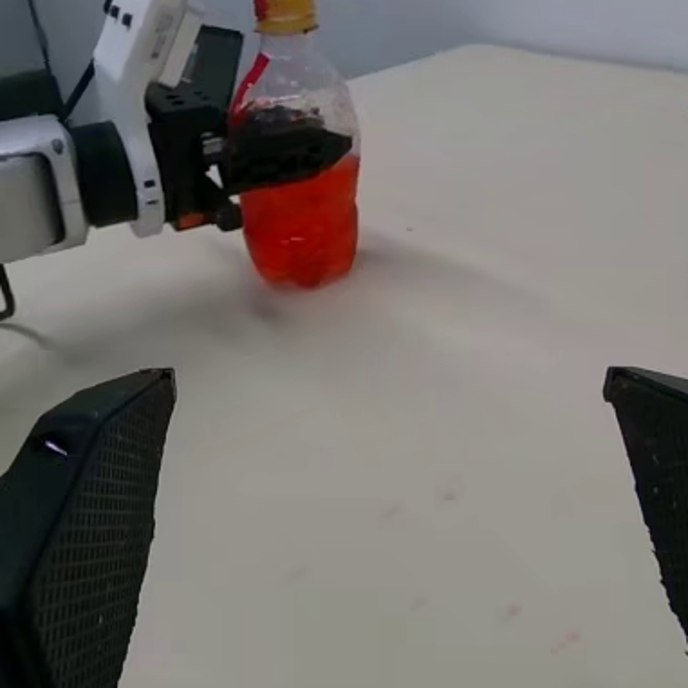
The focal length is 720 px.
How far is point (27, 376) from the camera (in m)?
0.362
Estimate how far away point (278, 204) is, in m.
0.378
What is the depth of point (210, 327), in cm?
38.2
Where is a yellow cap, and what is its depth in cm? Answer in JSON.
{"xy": [284, 6], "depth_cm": 35.1}
